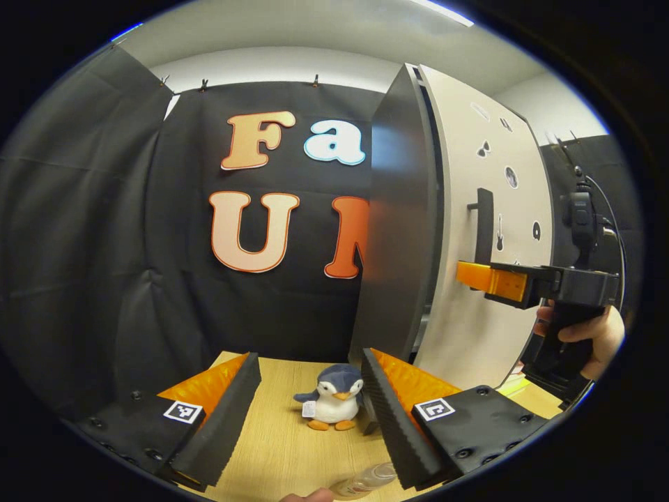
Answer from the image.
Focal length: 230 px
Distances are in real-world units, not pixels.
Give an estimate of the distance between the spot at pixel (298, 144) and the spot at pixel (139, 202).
approximately 25.7 inches
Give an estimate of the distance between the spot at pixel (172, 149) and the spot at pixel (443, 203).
approximately 37.5 inches
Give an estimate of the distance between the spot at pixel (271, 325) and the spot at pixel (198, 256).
approximately 15.6 inches
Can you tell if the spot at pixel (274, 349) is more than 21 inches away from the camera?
yes
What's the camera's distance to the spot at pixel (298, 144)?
approximately 29.5 inches
